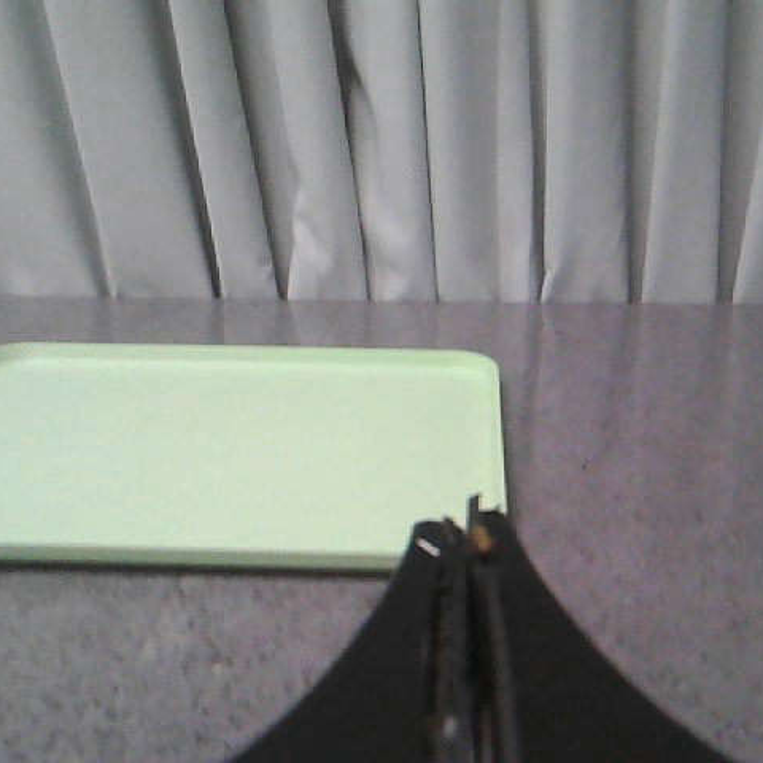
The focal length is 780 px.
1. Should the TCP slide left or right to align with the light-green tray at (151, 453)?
left
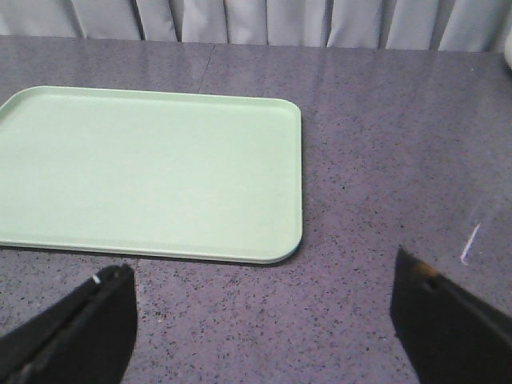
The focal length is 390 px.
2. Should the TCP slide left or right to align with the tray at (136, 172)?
left
